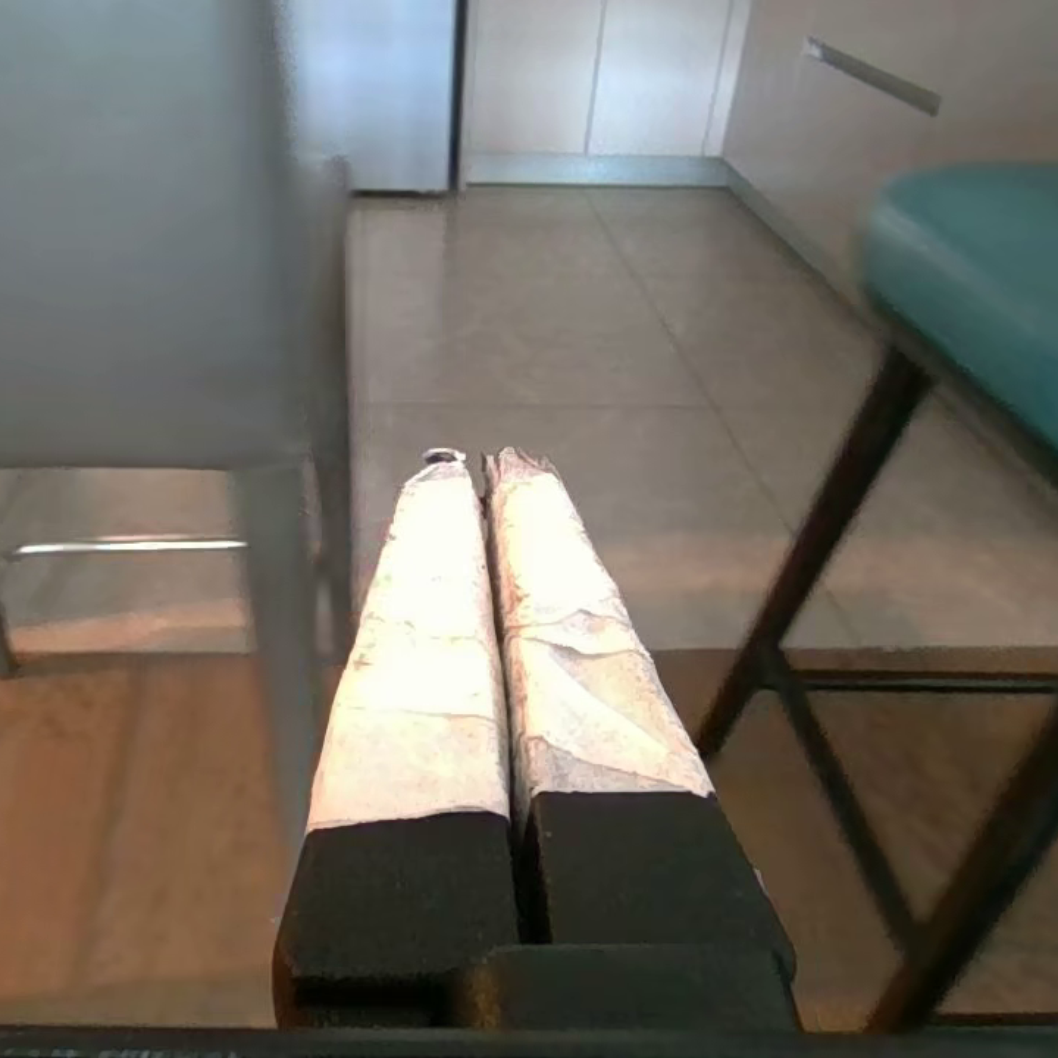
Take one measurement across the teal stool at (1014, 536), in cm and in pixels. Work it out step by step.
Actual span ≈ 47.9 cm
Edges: (1014, 165), (1014, 898)
Span in the image = 898 - 165 = 733 px
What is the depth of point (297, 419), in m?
0.470
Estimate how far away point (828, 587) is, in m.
1.269
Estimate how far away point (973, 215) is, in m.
0.599
